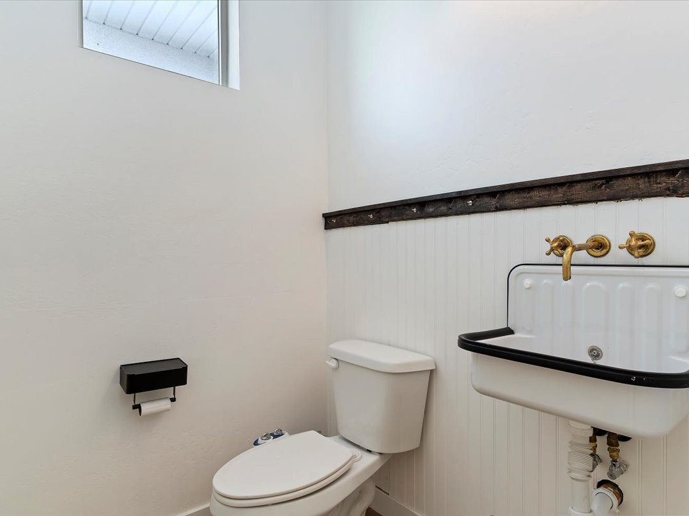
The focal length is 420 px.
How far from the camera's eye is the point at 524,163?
51.9 inches

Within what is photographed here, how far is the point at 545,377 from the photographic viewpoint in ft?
3.17

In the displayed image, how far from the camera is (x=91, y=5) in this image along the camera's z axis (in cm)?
163

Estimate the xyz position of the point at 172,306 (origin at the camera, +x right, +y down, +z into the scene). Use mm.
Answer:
(-688, 196, 1711)

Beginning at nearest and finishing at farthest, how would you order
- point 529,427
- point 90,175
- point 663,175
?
point 663,175, point 529,427, point 90,175

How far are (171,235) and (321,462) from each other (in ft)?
3.39

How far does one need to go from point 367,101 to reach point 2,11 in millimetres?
1326

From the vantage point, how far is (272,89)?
1.99 m

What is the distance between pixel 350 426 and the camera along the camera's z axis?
65.3 inches

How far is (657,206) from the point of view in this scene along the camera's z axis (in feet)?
3.40

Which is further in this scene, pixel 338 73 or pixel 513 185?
pixel 338 73

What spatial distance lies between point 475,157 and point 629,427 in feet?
3.07

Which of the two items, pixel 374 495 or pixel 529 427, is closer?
pixel 529 427

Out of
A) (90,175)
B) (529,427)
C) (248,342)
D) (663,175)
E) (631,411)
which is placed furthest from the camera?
(248,342)

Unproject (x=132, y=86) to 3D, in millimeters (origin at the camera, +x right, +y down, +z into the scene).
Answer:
(-810, -655, 1633)

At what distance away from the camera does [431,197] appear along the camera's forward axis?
5.16 feet

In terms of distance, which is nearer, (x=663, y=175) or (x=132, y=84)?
(x=663, y=175)

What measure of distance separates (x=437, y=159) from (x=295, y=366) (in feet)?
3.81

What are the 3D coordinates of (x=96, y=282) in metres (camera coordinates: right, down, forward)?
(-0.90, 0.09, 1.55)

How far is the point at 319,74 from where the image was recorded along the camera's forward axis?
2161mm

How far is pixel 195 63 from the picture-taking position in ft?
6.17

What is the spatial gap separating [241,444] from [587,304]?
1.50 meters

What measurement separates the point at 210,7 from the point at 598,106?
1683 mm
